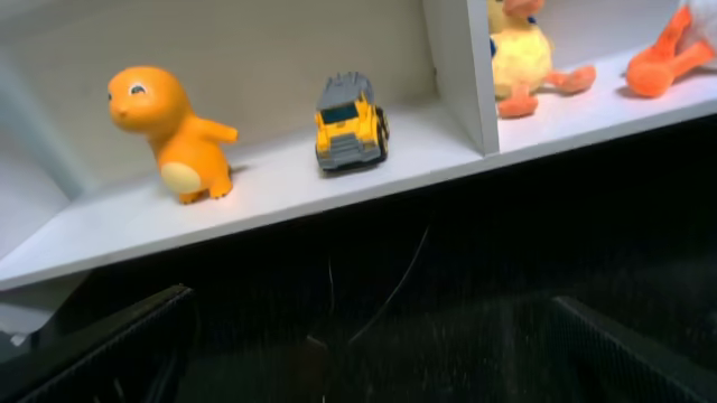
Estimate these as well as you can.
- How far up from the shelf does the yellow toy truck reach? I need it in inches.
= 2.7
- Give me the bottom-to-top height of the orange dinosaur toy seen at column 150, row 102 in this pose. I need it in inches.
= 5.2
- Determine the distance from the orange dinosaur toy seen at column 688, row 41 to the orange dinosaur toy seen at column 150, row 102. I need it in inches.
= 17.2
